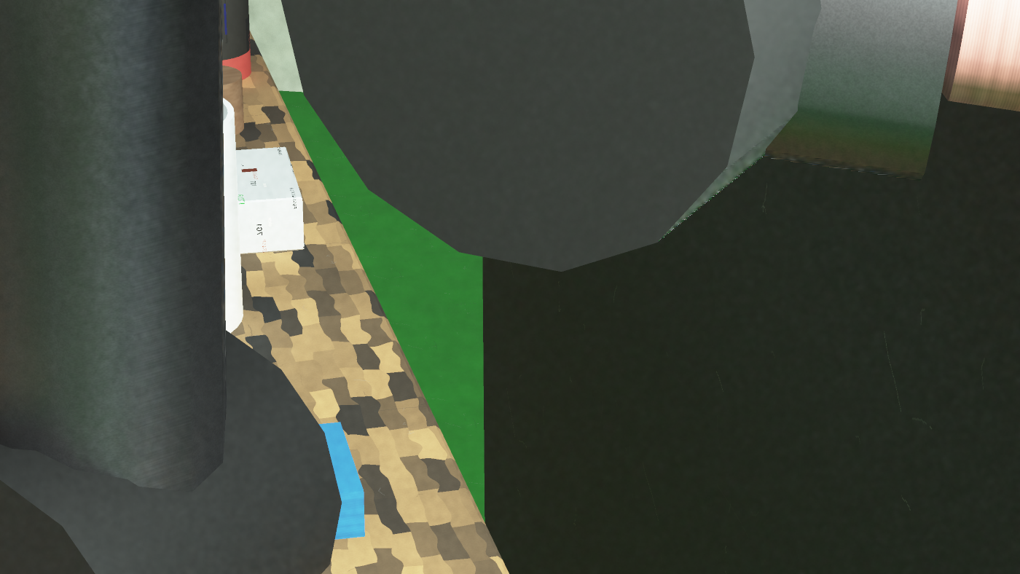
### What's the distance to the spot at pixel (983, 286) from the camera position (metres)? Round it. Just the number.
1.2

### Tell me how far into the scene the spot at pixel (331, 447) sits, measured from the camera. (Unit: metres) Round it. Just the number.
1.2

### In three-dimensional space, how far apart are the spot at pixel (243, 131) and the spot at pixel (983, 286) (metres)? Round it. Just the number.
0.5

